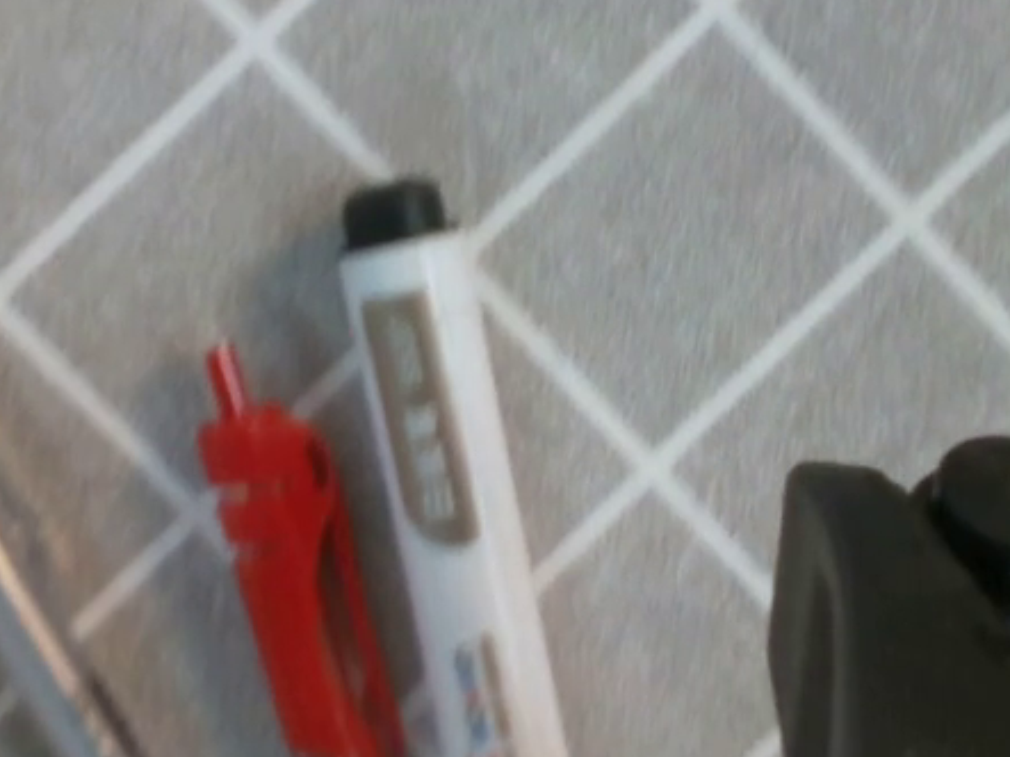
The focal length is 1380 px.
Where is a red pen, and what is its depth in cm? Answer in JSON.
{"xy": [267, 464], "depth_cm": 17.4}
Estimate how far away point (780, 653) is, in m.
0.117
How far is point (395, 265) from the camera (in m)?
0.168
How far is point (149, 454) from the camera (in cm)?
18.3
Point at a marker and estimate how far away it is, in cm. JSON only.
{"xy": [416, 311], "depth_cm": 16.9}
